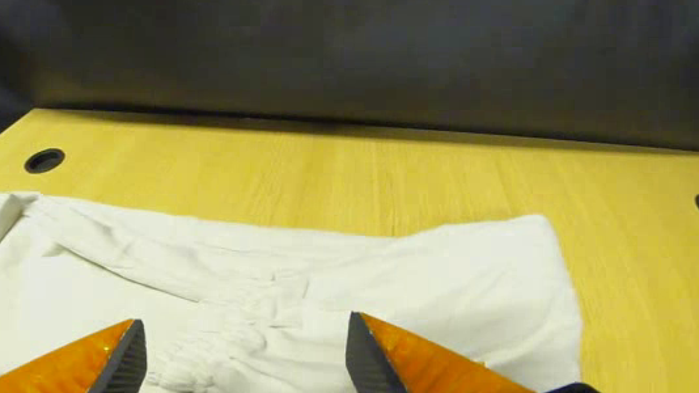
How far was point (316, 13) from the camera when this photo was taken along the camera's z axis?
376mm

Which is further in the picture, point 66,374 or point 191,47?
point 191,47

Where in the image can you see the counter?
(659, 326)

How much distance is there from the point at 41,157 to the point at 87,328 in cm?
29.8

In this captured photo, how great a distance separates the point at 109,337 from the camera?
0.120m

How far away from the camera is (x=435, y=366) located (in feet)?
0.392

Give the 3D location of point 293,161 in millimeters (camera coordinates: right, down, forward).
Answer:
(-60, -43, 452)

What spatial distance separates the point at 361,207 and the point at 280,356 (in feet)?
0.675

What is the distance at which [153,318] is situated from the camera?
0.266 m

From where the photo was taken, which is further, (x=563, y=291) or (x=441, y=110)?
(x=441, y=110)

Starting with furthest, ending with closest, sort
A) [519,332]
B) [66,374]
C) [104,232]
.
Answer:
[104,232] > [519,332] > [66,374]

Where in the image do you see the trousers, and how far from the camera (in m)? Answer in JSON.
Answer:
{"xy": [304, 298], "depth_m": 0.267}

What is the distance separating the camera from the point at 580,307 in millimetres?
313

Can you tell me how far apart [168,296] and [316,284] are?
4.39 inches

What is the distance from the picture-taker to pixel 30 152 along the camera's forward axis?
1.354ft

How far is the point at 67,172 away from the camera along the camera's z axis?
1.291ft

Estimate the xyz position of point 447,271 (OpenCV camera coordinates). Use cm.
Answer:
(6.8, 5.8, 27.8)

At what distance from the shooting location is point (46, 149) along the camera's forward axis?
422mm

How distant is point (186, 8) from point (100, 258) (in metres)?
0.287
